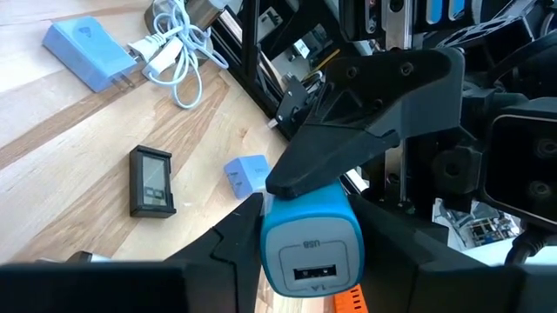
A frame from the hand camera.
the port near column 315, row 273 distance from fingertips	3.1 cm
